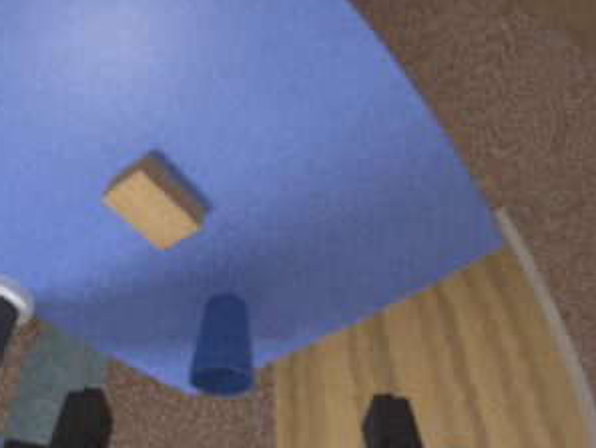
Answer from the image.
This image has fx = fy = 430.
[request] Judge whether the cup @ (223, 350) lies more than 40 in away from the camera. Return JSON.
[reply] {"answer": false}
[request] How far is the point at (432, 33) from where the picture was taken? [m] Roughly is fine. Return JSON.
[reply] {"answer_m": 1.13}
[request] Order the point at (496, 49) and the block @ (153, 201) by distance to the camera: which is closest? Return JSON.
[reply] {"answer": "block @ (153, 201)"}
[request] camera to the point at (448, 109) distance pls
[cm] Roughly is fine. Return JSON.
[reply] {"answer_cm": 130}
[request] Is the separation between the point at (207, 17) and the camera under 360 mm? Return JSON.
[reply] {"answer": true}
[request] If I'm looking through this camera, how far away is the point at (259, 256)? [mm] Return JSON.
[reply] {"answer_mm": 431}
